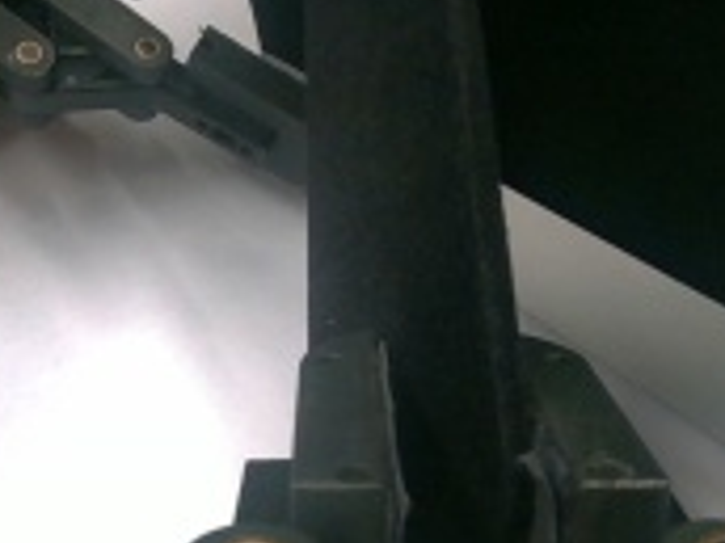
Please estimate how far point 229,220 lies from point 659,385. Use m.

0.110 metres

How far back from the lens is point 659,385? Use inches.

6.2 inches

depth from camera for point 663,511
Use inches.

2.8 inches

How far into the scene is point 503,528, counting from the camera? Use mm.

80 millimetres

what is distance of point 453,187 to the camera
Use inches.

3.4 inches

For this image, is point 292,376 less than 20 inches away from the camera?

yes

